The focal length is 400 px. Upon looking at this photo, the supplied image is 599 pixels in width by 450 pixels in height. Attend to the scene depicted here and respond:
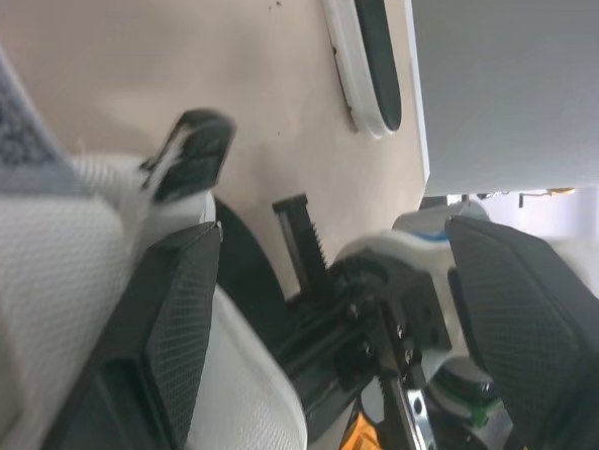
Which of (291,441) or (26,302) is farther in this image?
(291,441)

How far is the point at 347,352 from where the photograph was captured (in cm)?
15.4

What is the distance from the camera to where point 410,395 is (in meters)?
0.162

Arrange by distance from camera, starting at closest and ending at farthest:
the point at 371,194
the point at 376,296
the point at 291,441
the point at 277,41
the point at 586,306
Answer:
the point at 586,306, the point at 291,441, the point at 376,296, the point at 277,41, the point at 371,194

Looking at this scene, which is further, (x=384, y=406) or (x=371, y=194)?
(x=371, y=194)

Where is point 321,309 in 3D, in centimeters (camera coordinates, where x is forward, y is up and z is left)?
(16.4, -3.4, -0.9)

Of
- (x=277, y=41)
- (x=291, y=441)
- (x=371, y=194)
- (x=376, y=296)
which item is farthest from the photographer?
(x=371, y=194)

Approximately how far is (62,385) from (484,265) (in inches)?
3.17

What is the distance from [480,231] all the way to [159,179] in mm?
68

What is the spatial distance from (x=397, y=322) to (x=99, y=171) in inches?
4.67

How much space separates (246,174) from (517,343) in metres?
0.142

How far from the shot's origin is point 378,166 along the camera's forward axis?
38.8cm

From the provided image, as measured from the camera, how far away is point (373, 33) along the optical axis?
0.945ft

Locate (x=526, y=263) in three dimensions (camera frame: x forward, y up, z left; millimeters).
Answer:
(70, -7, -40)

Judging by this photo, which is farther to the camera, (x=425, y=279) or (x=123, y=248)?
(x=425, y=279)

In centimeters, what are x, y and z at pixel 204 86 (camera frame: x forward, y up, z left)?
(16.4, 5.7, 3.9)

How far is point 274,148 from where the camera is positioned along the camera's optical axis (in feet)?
0.700

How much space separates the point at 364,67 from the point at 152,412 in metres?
0.276

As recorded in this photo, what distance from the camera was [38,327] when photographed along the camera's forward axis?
0.203 ft

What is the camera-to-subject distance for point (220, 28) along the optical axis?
174 mm

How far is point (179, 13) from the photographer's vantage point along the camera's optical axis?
15.2 centimetres

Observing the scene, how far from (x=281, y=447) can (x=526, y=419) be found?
0.059 meters

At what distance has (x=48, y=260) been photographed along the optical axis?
64 mm
